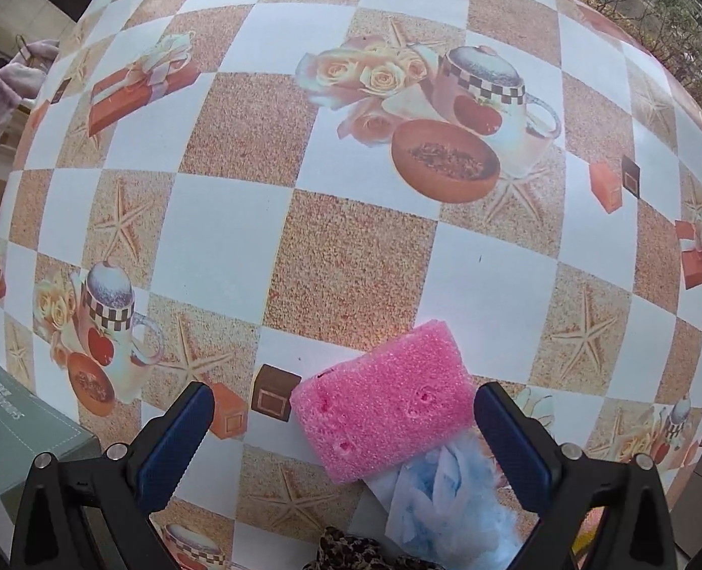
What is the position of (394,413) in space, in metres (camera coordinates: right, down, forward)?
(0.017, 0.049, 0.111)

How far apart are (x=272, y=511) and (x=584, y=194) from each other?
0.811ft

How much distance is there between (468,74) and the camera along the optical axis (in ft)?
0.425

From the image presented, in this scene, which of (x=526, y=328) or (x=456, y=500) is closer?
(x=456, y=500)

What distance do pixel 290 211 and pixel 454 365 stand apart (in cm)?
9.6

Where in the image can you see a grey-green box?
(3, 432)

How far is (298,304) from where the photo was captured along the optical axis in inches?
5.31

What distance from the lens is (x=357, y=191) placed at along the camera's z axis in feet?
0.437

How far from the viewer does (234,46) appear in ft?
0.434

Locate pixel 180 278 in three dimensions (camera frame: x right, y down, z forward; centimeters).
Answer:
(-8.4, -0.4, 13.6)

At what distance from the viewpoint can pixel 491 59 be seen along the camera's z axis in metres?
0.128

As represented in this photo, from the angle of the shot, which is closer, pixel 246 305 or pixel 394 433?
pixel 394 433

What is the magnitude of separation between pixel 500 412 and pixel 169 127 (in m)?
0.205

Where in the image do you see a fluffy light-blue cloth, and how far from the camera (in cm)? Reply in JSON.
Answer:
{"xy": [444, 512], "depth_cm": 10.3}

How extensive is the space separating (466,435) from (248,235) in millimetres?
134

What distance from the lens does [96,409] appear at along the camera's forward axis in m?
0.140

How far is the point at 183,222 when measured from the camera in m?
0.136

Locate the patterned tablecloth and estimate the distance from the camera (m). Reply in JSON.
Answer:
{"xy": [351, 155], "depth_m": 0.133}

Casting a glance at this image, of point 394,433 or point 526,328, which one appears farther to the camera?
point 526,328

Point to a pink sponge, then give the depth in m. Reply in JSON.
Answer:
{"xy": [384, 399], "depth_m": 0.112}

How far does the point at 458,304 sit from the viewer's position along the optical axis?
0.133 metres
